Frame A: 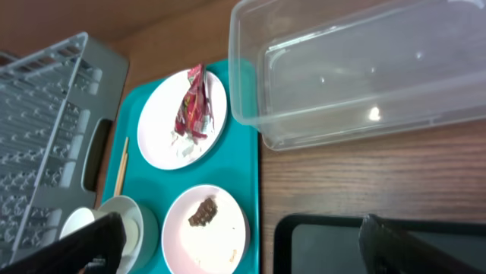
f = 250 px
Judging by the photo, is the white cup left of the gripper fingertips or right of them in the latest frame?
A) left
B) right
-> A
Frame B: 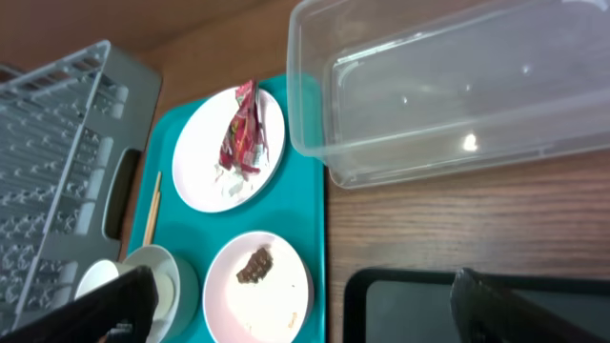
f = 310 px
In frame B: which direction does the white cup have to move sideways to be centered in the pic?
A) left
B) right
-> B
